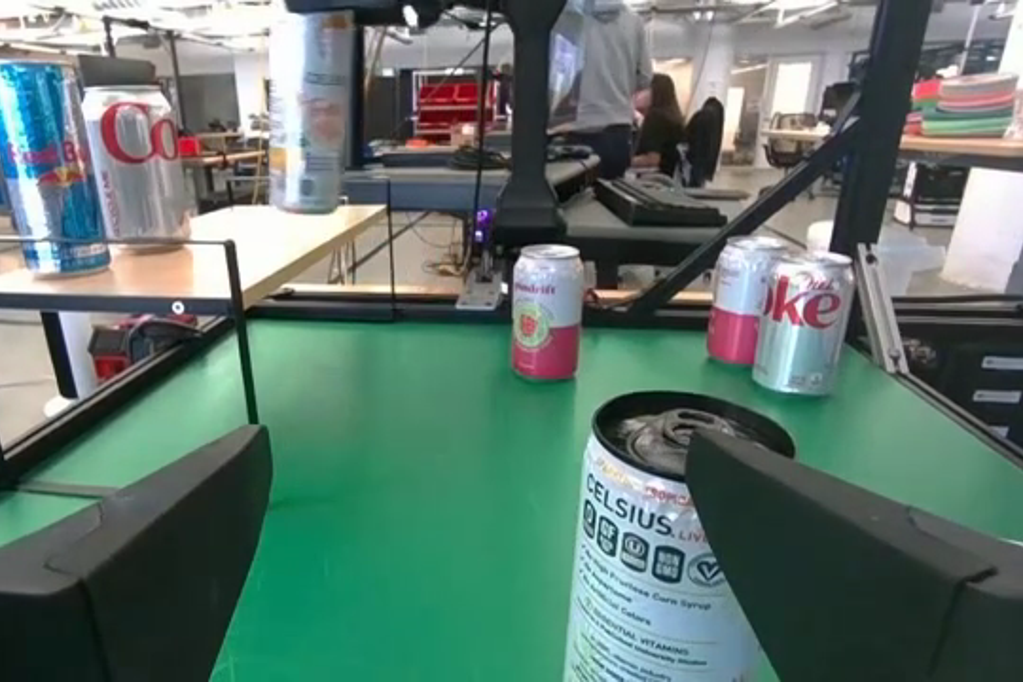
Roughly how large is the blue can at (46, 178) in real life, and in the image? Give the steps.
Real size ≈ 13.0 cm
Opposite edges: (26, 62), (63, 272)
Size in the image = √((63 - 26)² + (272 - 62)²) = 213 px
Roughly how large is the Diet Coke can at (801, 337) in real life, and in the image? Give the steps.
Real size ≈ 12.5 cm
Opposite edges: (790, 393), (818, 252)
Size in the image = √((818 - 790)² + (393 - 252)²) = 144 px
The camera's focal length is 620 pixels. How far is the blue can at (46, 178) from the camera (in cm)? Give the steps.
Distance from the camera = focal length × real size / size in the image = 620 × 13.0 / 213 = 37.8 cm
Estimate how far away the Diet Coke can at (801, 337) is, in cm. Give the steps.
Distance from the camera = focal length × real size / size in the image = 620 × 12.5 / 144 = 53.8 cm
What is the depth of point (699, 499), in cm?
10.3
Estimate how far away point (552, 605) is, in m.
0.321
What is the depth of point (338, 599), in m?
0.329
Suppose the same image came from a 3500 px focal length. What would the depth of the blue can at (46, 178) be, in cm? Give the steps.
Distance from the camera = focal length × real size / size in the image = 3500 × 13.0 / 213 = 213.6 cm
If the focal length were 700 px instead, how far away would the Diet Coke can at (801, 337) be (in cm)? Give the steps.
Distance from the camera = focal length × real size / size in the image = 700 × 12.5 / 144 = 60.8 cm
